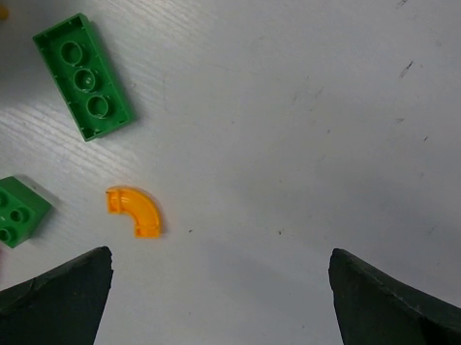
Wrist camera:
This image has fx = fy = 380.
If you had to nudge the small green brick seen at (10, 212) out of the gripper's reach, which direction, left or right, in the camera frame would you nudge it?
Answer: Left
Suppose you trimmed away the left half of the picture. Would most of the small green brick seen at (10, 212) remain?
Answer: No
